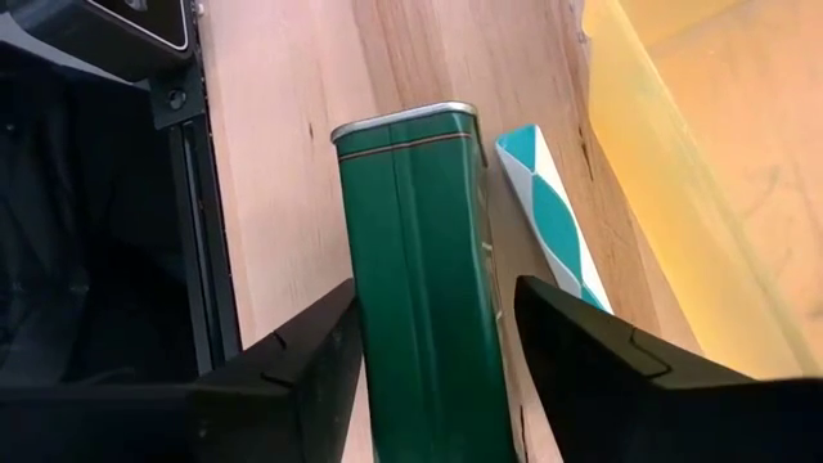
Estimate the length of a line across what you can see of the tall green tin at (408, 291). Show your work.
Real size ≈ 2.7 cm
Edges: (359, 298), (494, 279)
Size in the image = √((494 - 359)² + (298 - 279)²) = 136 px
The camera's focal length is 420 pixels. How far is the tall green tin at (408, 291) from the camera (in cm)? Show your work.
Depth = focal length × real size / size in the image = 420 × 2.7 / 136 = 8.3 cm
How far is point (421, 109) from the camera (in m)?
0.082
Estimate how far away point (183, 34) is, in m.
0.159
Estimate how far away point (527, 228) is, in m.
0.132
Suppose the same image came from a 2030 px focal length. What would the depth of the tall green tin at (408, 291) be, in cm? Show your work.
Depth = focal length × real size / size in the image = 2030 × 2.7 / 136 = 40.3 cm
